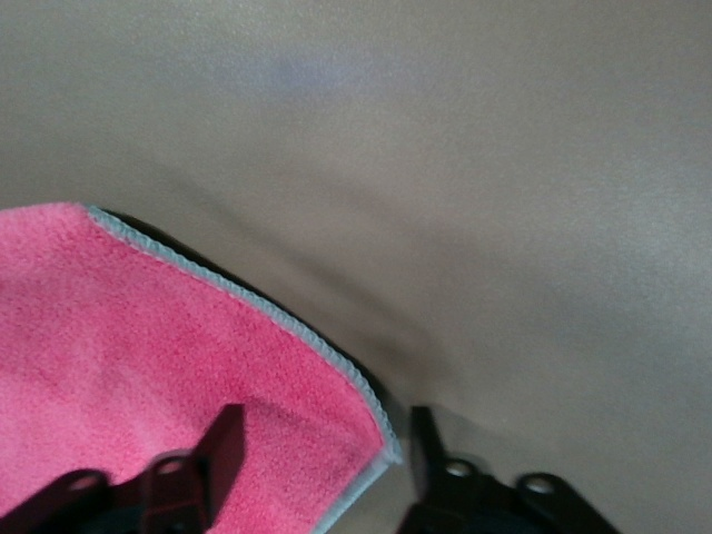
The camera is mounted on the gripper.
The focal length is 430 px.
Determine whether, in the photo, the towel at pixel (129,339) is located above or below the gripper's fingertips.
Above.

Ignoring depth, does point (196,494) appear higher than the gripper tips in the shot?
No.

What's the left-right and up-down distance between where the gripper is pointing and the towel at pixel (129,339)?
7.4 cm to the left and 3.4 cm up.

